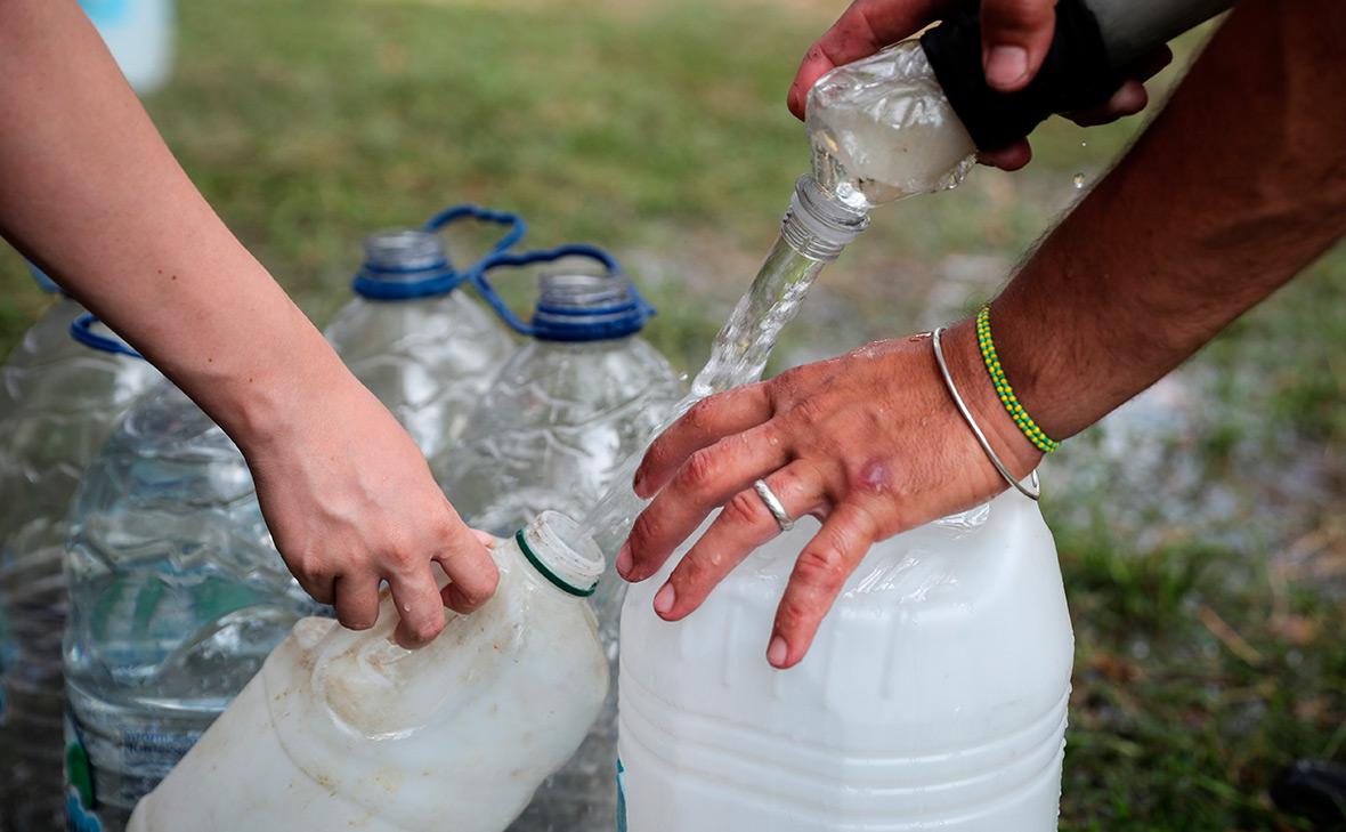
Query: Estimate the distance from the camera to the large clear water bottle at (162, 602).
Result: 37.3 in
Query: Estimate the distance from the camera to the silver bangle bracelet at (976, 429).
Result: 29.9 in
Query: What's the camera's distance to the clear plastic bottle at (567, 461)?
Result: 39.0 in
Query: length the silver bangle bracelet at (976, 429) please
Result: 3.0 in
